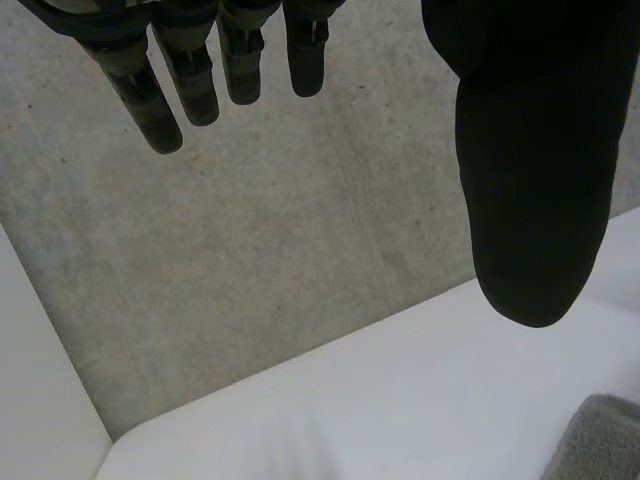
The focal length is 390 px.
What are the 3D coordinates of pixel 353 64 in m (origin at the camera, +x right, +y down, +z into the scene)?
(0.059, -0.323, 0.706)

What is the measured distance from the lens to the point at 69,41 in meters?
0.614

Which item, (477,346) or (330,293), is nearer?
(477,346)

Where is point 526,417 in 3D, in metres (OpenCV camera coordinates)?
(0.211, 0.179, 0.399)

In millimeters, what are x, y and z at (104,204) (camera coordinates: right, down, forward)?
(-362, -65, 653)

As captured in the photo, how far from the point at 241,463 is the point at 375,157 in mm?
540

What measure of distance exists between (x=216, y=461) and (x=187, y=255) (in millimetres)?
333

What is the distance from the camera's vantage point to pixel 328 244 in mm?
735

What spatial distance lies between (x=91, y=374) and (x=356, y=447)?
0.498 m

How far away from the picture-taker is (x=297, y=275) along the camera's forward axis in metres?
0.730

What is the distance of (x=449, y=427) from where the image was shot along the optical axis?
0.425 metres

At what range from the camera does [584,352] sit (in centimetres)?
46.0

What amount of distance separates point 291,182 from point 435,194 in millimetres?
283

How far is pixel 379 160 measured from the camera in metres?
0.736

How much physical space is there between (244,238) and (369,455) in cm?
41.4

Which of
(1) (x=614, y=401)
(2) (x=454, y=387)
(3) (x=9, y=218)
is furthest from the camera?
(3) (x=9, y=218)

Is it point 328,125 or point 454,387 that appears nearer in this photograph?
point 454,387

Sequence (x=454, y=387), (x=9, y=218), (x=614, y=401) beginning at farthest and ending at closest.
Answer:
1. (x=9, y=218)
2. (x=454, y=387)
3. (x=614, y=401)

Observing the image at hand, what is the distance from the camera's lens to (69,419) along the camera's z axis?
59.4 cm

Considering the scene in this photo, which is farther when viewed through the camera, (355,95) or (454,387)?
(355,95)

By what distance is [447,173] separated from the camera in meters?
0.765

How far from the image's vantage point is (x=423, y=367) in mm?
555

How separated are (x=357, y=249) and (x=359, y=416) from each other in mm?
325
